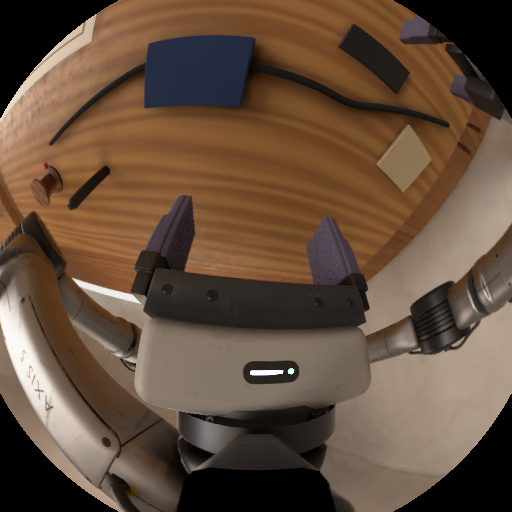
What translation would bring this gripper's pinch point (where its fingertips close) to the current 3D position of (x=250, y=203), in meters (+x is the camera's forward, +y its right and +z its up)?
(0.257, -0.013, 0.095)

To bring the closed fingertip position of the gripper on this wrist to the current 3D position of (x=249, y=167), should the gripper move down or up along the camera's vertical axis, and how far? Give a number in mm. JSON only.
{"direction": "up", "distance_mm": 150}

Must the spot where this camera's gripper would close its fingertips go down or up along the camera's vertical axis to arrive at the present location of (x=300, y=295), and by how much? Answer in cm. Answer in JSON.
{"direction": "down", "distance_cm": 4.0}

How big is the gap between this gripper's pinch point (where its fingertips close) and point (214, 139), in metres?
0.244

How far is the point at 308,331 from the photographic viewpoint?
2.41 inches

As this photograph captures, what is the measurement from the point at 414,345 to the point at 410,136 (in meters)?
0.403

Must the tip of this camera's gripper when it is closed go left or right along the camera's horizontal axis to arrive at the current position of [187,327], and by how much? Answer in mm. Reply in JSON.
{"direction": "left", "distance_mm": 24}

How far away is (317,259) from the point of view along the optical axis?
0.125m

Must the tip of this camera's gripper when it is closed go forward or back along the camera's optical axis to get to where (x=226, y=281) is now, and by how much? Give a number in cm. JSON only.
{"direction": "back", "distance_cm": 6.2}

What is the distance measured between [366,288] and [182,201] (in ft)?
0.402

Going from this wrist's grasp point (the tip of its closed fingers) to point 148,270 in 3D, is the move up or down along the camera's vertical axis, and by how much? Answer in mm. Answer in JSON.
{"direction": "down", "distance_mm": 31}

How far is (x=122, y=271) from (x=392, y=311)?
4.001 metres

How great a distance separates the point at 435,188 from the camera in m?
0.978

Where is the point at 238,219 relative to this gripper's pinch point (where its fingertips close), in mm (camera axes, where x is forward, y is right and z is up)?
(296, -44, 66)

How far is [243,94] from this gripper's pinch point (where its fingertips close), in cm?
24.9

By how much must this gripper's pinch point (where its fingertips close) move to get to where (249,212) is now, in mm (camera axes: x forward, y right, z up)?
(278, -16, 79)

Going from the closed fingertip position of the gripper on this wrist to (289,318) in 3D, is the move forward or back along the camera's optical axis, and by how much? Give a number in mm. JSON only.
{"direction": "back", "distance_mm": 67}

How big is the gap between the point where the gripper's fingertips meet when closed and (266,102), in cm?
24.4

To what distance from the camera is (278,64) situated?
0.152m

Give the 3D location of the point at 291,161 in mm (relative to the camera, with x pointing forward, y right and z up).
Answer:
(302, 69, 184)
